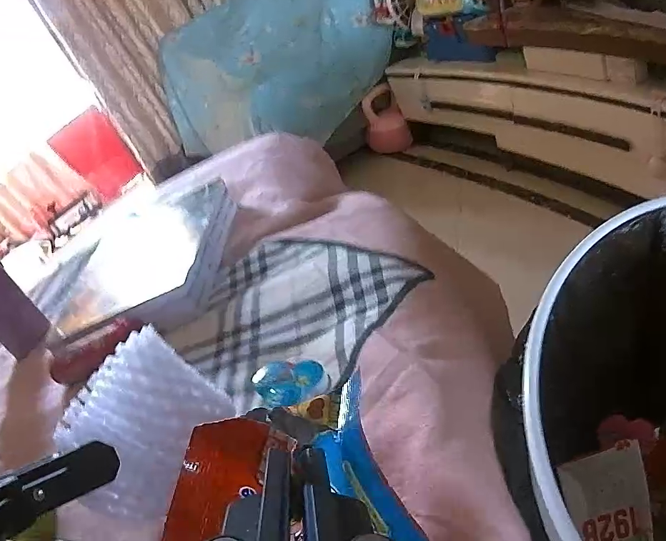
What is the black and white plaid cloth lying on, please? The pink fabric-covered surface
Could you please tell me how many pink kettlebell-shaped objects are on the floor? One
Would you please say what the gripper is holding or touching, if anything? The gripper appears to be holding or touching shiny red and blue wrappers.
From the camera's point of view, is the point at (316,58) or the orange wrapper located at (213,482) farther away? The point at (316,58)
